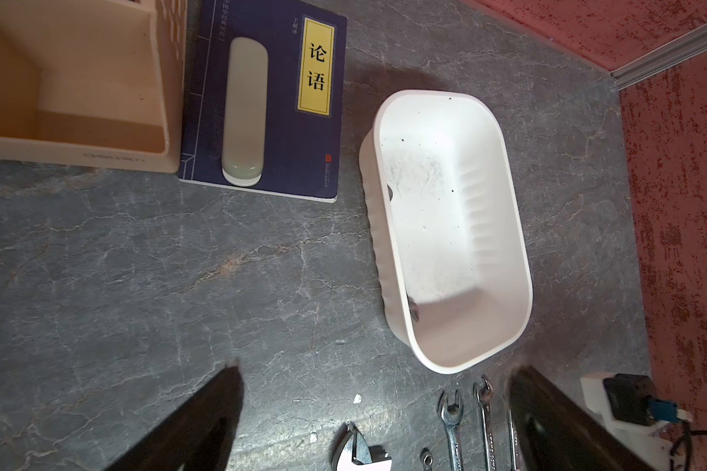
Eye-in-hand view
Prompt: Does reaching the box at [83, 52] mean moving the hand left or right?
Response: left

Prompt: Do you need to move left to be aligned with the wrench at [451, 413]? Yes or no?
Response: No.

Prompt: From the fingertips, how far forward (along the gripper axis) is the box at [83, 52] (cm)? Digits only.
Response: 14.3

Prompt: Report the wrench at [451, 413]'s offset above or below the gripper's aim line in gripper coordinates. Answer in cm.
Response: down: 23.6

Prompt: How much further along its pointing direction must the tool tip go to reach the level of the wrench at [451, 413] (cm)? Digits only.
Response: 12.7

